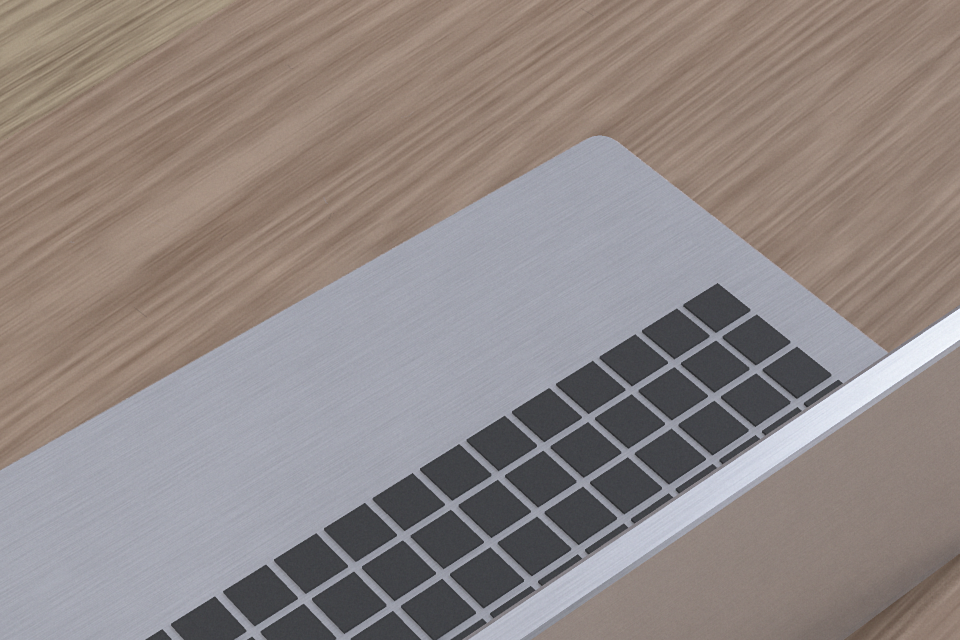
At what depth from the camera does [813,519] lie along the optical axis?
554 millimetres

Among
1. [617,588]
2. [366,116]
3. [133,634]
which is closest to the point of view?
[617,588]

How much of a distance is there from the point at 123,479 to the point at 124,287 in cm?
9.7

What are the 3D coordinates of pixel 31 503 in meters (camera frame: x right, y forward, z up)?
(-0.139, 0.721, -0.057)

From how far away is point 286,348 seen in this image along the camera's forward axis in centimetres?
76.8

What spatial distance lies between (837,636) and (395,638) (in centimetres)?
13.2

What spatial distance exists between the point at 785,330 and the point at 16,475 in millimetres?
256

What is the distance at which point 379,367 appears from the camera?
2.501ft

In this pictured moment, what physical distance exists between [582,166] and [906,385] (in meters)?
0.327

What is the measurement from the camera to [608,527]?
718 millimetres

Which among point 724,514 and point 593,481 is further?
point 593,481

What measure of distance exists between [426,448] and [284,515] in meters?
0.052

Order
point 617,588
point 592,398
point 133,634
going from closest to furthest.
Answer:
point 617,588
point 133,634
point 592,398

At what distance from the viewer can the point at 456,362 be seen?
0.764 m

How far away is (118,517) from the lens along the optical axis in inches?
28.25

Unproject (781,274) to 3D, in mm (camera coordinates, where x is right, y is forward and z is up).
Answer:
(103, 795, 16)

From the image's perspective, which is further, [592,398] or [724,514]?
[592,398]

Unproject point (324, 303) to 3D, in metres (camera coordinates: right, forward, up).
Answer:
(-0.052, 0.782, 0.006)

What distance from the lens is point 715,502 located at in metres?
0.489

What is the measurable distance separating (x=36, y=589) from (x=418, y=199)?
0.216m

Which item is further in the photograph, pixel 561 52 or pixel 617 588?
pixel 561 52

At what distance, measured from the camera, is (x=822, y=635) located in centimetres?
67.5

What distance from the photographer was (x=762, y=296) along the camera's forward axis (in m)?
0.787
